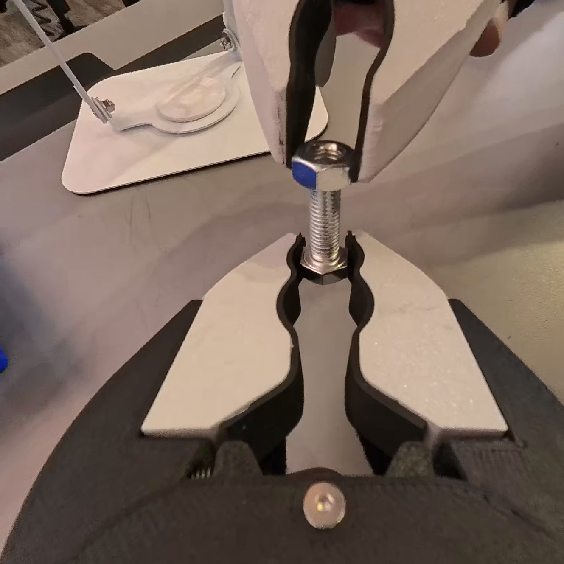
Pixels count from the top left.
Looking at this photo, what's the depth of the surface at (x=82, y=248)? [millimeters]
267
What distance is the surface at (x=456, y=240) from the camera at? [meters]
0.201
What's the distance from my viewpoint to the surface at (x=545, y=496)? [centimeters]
5.0
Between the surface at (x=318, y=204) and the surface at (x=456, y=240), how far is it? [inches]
5.6
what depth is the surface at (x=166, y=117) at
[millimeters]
308
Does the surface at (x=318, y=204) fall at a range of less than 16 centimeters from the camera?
Yes.
